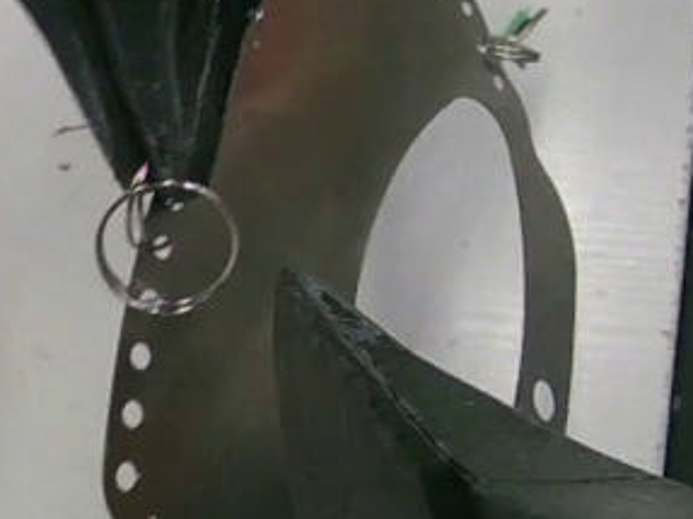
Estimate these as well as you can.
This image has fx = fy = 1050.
I need the actual distance from the point at (54, 124) to the point at (182, 131), not the on-screen one.
Looks like 11.5 inches.

Between the point at (580, 510) and the point at (336, 435), which is nearer the lens?
The point at (580, 510) is closest.

Find the distance between the point at (54, 124) and the camera.
Its depth is about 17.1 inches.

